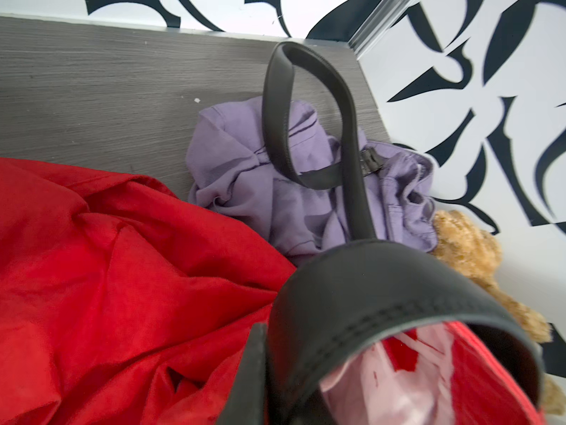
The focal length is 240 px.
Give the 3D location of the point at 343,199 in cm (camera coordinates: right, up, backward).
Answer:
(8.9, 1.9, -36.0)

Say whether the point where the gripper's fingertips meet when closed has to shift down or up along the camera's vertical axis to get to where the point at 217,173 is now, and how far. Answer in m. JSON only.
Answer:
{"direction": "up", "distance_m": 0.088}

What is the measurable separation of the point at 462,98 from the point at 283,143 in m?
0.424

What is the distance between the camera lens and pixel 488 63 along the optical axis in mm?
428

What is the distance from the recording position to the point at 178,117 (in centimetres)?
31.2

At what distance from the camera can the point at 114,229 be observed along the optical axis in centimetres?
21.9

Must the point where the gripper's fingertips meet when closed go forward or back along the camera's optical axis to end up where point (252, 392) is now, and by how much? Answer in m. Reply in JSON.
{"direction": "back", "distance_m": 0.034}

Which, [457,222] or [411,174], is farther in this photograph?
[457,222]

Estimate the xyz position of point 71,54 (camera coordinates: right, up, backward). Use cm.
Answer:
(-25.6, 17.9, -26.7)

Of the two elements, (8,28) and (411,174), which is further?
(411,174)

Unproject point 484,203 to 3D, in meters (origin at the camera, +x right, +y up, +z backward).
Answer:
(0.395, 0.018, -0.490)

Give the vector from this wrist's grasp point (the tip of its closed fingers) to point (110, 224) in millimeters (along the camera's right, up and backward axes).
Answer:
(-159, 37, -121)

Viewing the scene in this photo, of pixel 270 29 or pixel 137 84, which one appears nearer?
pixel 137 84

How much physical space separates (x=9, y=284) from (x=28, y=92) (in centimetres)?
20.3

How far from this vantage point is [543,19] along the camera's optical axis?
36.7 cm

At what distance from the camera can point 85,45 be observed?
0.277 meters

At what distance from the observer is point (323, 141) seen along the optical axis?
381 millimetres

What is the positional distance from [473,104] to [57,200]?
637 millimetres

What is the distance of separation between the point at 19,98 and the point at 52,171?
10.0 cm

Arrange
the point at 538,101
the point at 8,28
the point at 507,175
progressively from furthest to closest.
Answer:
the point at 507,175 → the point at 538,101 → the point at 8,28

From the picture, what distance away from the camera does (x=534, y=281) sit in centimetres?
46.5

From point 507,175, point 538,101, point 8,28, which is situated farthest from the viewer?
point 507,175

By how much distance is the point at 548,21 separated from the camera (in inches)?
14.35

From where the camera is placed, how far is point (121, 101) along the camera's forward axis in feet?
0.920

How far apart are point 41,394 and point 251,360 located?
205 mm

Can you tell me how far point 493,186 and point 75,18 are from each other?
2.343ft

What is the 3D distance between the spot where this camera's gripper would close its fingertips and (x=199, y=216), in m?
0.167
